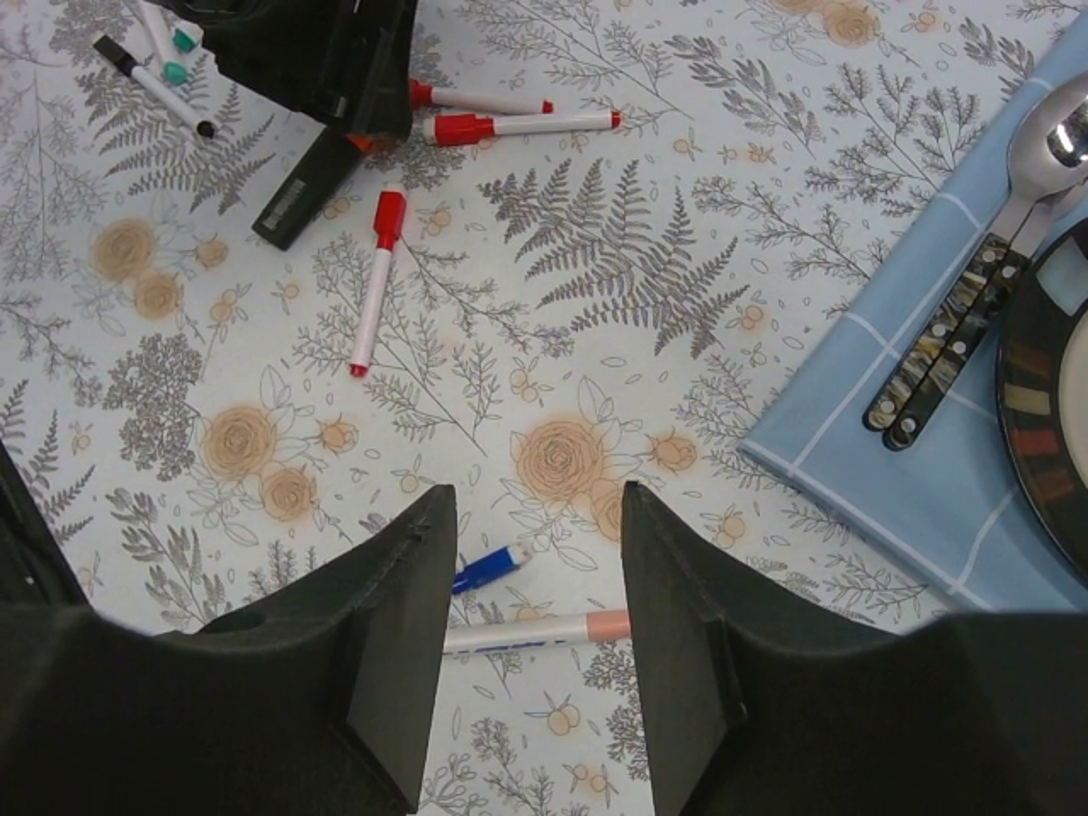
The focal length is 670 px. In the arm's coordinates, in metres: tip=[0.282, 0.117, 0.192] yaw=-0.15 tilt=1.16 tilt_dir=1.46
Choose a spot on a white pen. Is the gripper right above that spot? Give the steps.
White pen: pixel (123, 60)
Where the gripper would land: (576, 562)
Gap right in the picture ≈ -0.281 m
Gap up in the picture ≈ 0.308 m
Picture right, in the arm's axes = (cos(yaw), sin(yaw)) = (cos(-0.15), sin(-0.15)) = (0.989, -0.149)
Picture up, in the arm's axes = (-sin(yaw), cos(yaw)) = (0.149, 0.989)
Move = gap right × picture right + gap up × picture up = -0.281 × (0.989, -0.149) + 0.308 × (0.149, 0.989) = (-0.232, 0.346) m
Goal = tip + move = (0.282, 0.117) + (-0.232, 0.346) = (0.050, 0.463) m
Distance to move = √((-0.232)² + 0.346²) = 0.417 m
Lined up (within 0.02 m)? 0.417 ≥ 0.02, so no
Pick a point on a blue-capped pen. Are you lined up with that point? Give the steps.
Blue-capped pen: pixel (507, 560)
Where the gripper would land: (576, 562)
Gap right in the picture ≈ -0.031 m
Gap up in the picture ≈ 0.000 m
Picture right, in the arm's axes = (cos(yaw), sin(yaw)) = (cos(-0.15), sin(-0.15)) = (0.989, -0.149)
Picture up, in the arm's axes = (-sin(yaw), cos(yaw)) = (0.149, 0.989)
Move = gap right × picture right + gap up × picture up = -0.031 × (0.989, -0.149) + 0.000 × (0.149, 0.989) = (-0.031, 0.005) m
Goal = tip + move = (0.282, 0.117) + (-0.031, 0.005) = (0.251, 0.122) m
Distance to move = √((-0.031)² + 0.005²) = 0.031 m
Lined up (within 0.02 m)? 0.031 ≥ 0.02, so no
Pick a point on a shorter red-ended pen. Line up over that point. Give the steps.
Shorter red-ended pen: pixel (459, 128)
Where the gripper would land: (576, 562)
Gap right in the picture ≈ -0.062 m
Gap up in the picture ≈ 0.236 m
Picture right, in the arm's axes = (cos(yaw), sin(yaw)) = (cos(-0.15), sin(-0.15)) = (0.989, -0.149)
Picture up, in the arm's axes = (-sin(yaw), cos(yaw)) = (0.149, 0.989)
Move = gap right × picture right + gap up × picture up = -0.062 × (0.989, -0.149) + 0.236 × (0.149, 0.989) = (-0.026, 0.243) m
Goal = tip + move = (0.282, 0.117) + (-0.026, 0.243) = (0.256, 0.360) m
Distance to move = √((-0.026)² + 0.243²) = 0.244 m
Lined up to begin with (within 0.02 m)? 0.244 ≥ 0.02, so no
